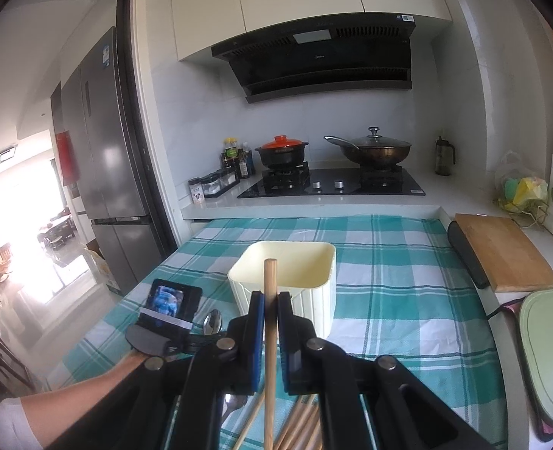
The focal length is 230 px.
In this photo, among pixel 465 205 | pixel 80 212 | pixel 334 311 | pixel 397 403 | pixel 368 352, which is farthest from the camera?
pixel 80 212

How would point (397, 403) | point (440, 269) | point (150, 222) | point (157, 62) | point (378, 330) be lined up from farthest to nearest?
point (150, 222)
point (157, 62)
point (440, 269)
point (378, 330)
point (397, 403)

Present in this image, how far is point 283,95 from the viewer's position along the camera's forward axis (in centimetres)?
110.2

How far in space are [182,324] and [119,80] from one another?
1064 millimetres

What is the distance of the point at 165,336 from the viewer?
263 mm

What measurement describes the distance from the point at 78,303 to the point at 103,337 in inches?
90.69

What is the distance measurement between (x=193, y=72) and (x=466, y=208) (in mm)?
1369

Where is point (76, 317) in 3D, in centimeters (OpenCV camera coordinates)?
(-200.1, 90.4, 153.6)

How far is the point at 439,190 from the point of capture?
0.745m

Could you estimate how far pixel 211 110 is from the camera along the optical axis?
46.49 inches

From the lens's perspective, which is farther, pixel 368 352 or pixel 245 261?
pixel 245 261

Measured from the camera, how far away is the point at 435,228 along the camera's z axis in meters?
0.605

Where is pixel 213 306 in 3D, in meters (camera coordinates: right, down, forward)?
(-0.137, 0.177, 0.475)

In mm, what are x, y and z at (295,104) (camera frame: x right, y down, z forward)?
(113, -676, 1183)

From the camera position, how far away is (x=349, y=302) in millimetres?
425

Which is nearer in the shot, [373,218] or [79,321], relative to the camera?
[373,218]

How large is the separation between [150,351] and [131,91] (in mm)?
989

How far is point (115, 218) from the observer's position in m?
1.150

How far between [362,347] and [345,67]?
3.704 ft

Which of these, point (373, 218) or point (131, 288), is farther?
point (131, 288)

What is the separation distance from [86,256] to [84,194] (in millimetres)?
2250

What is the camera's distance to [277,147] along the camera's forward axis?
0.975 metres

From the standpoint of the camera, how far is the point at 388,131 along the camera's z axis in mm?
1075
